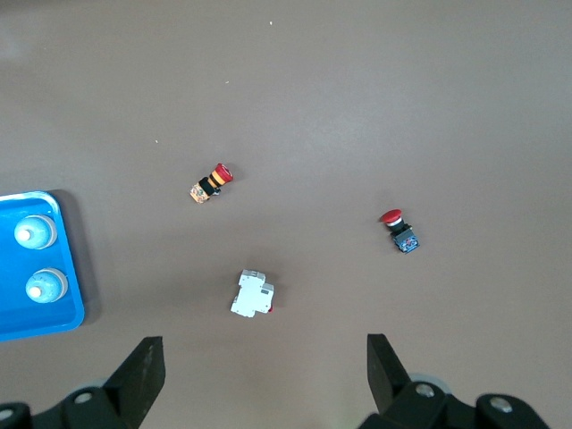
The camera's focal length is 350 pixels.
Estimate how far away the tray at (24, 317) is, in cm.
65.3
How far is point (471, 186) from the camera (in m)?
0.65
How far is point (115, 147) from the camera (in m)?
0.63
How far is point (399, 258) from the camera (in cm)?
66.3
